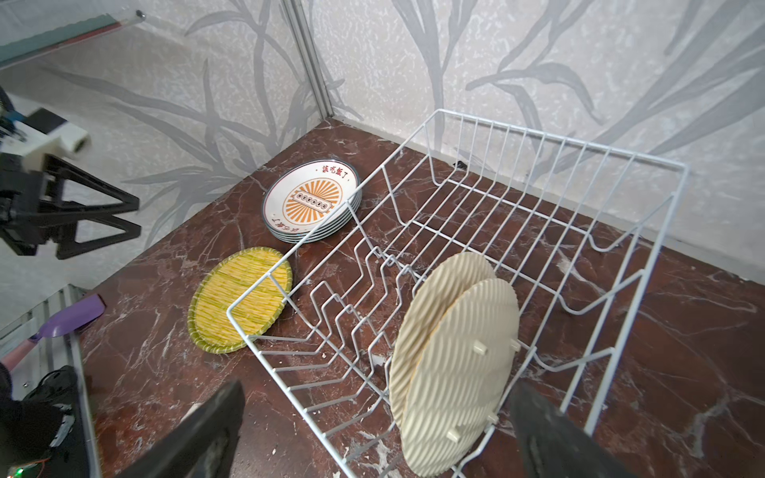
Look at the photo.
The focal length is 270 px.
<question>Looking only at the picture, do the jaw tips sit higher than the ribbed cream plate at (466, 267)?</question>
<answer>no</answer>
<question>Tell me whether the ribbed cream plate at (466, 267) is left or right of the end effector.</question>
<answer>right</answer>
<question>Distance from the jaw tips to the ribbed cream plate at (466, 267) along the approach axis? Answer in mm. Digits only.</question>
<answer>145</answer>
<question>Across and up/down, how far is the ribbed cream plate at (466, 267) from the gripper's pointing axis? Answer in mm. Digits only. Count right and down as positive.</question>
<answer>[82, 41]</answer>
